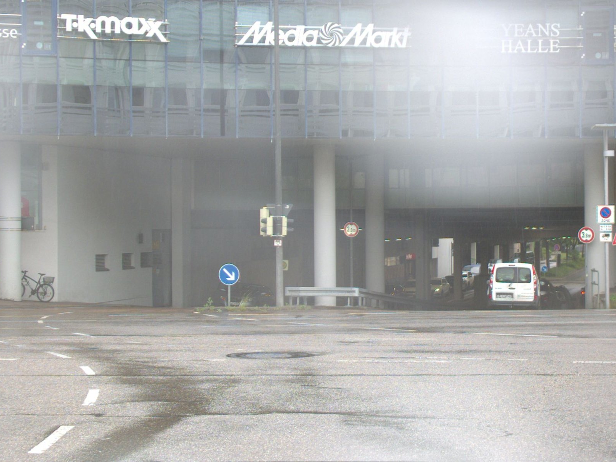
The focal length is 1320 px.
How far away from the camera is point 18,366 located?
667 inches

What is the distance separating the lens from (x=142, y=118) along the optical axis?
1726 inches

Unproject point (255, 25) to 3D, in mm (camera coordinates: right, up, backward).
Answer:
(-1784, 6904, -44692)

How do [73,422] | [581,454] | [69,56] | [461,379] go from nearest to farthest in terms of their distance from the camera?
[581,454], [73,422], [461,379], [69,56]

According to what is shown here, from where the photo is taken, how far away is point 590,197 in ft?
178

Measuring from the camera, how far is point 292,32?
44.7 meters

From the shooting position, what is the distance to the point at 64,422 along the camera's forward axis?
11.2 meters

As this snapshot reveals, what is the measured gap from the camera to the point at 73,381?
47.8 ft

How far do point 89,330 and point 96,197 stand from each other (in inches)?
1032

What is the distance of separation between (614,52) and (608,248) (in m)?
7.43

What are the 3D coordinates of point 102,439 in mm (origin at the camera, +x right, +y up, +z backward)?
(-1597, -1611, -10258)

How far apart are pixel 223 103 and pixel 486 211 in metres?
30.1

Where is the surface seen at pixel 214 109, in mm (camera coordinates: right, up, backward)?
(-3170, 4095, -44565)

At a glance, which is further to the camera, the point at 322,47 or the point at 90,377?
the point at 322,47

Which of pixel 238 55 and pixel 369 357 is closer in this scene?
pixel 369 357

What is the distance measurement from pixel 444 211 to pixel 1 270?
26048 mm

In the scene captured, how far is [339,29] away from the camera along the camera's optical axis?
147ft

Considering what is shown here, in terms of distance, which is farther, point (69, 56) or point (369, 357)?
point (69, 56)

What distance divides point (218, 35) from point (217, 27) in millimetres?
295

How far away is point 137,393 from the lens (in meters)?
13.6

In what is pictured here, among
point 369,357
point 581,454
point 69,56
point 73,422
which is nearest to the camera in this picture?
point 581,454

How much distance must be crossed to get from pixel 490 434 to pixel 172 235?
4752cm

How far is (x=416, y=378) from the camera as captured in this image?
49.0 feet
